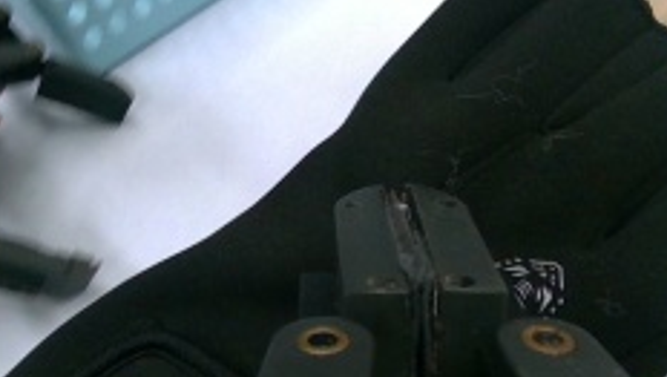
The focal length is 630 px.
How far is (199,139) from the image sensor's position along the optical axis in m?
0.29

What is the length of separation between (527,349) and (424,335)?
0.01 m

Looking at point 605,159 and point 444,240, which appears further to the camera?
point 605,159

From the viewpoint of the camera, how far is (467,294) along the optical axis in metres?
0.08

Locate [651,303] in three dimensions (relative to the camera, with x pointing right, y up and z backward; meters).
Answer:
(0.062, -0.022, -0.120)

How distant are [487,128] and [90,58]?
0.23 m

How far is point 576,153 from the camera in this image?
0.15 metres

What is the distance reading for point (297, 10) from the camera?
1.088 feet

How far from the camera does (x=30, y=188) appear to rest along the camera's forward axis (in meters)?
0.29

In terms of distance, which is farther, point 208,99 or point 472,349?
point 208,99

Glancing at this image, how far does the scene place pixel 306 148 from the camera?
0.28 metres

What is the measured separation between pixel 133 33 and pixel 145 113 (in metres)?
0.05

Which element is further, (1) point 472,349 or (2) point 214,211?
(2) point 214,211

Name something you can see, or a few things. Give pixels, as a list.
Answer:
- black glove (625, 105)

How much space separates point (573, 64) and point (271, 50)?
18.7cm

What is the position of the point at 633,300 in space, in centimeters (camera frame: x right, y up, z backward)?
(5.9, -2.2, -12.2)

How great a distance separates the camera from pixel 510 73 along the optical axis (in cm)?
16.1

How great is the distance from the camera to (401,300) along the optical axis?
78 millimetres
